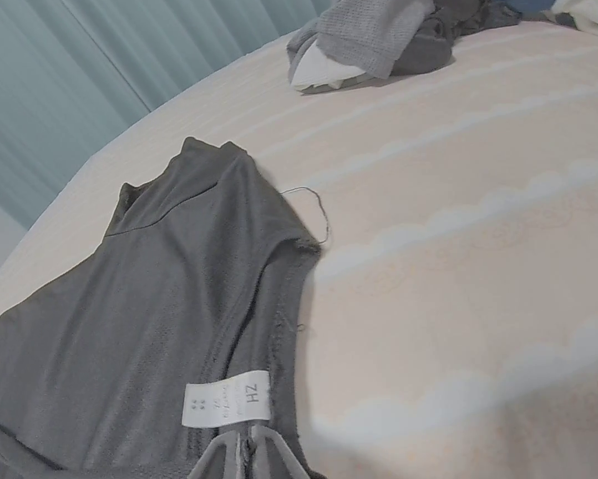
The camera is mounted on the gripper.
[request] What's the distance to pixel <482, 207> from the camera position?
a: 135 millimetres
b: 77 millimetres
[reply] a: 135 millimetres
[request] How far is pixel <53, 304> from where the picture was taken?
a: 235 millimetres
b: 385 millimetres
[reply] a: 235 millimetres
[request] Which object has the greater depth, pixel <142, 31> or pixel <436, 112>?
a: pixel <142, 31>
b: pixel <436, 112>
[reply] a: pixel <142, 31>
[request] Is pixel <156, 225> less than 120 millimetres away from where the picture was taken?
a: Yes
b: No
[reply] b: No
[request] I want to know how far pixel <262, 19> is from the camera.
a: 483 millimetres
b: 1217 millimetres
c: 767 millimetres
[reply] b: 1217 millimetres
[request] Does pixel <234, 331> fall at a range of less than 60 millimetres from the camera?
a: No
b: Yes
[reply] a: No
